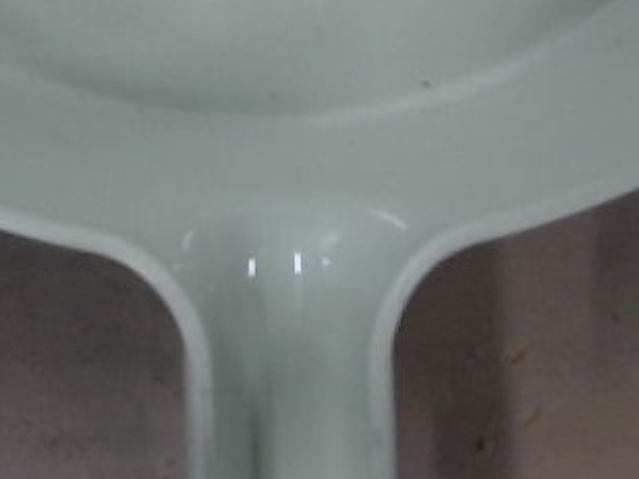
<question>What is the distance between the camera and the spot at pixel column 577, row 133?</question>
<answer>0.158 meters</answer>
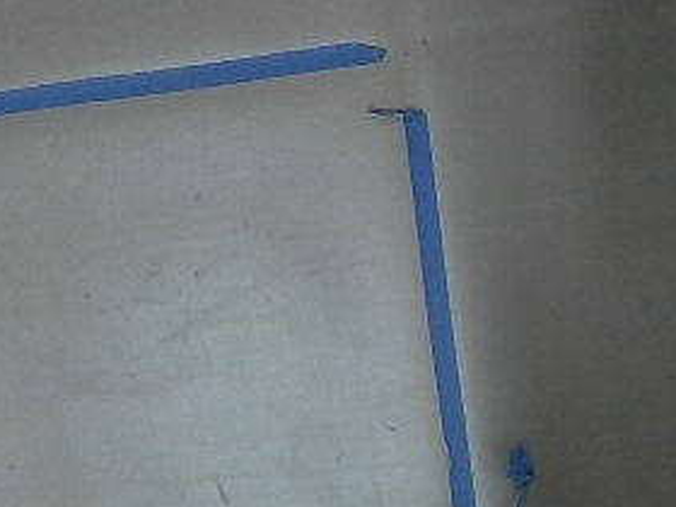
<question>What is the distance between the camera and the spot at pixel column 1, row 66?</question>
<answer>0.489 meters</answer>
